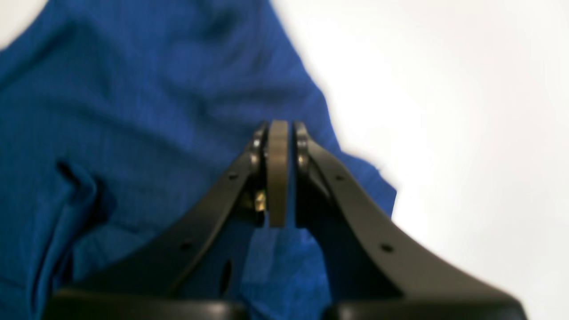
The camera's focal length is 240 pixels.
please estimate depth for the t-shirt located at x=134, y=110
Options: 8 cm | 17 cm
17 cm
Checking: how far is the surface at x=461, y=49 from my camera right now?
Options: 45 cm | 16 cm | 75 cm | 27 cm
16 cm
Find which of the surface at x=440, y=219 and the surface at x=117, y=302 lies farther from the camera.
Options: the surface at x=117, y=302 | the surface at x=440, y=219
the surface at x=440, y=219
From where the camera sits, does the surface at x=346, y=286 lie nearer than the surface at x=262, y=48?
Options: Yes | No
Yes
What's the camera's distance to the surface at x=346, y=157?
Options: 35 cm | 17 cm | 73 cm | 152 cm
17 cm
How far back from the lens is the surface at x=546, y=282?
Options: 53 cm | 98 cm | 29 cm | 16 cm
16 cm
